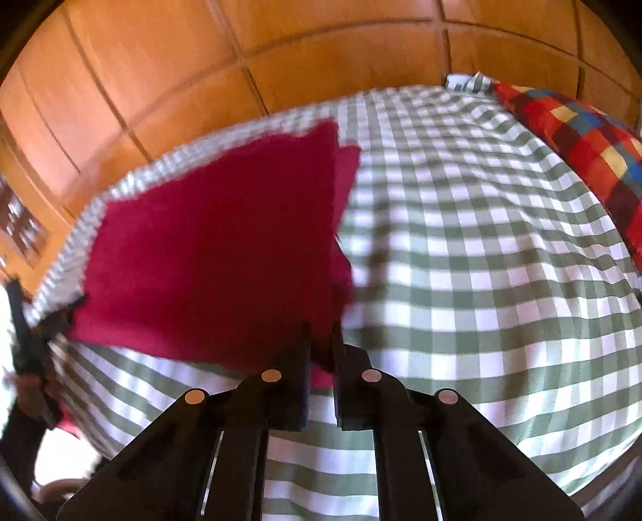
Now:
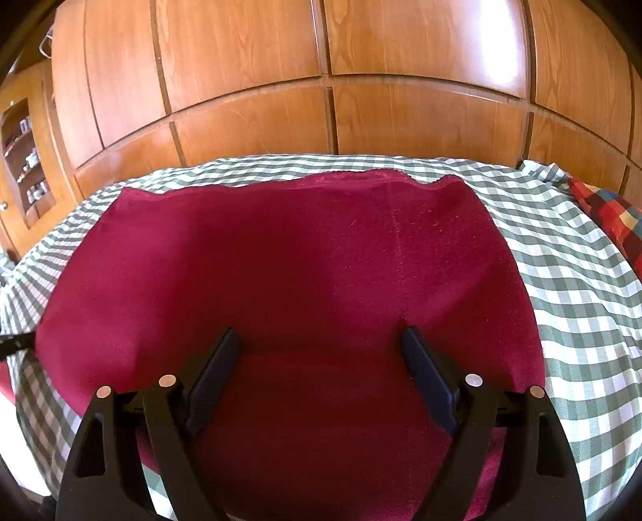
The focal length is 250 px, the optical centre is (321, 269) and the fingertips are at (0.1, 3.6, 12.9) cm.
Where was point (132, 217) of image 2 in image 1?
[119, 223]
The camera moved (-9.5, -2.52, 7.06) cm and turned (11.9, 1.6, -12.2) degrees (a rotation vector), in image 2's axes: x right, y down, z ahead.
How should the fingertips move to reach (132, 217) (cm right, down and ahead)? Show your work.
Match in image 1: (119, 223)
Lens distortion: too large to triangulate
Estimated depth ≈ 19.6 cm
Right of the camera ≈ -19.3 cm
Down from the camera ≈ -5.3 cm
Offset = (right, down, depth) - fingertips = (-19.3, -5.3, 19.6) - (0.1, 3.6, 12.9) = (-19.4, -8.9, 6.7) cm
Would the fingertips close on that exact spot? no
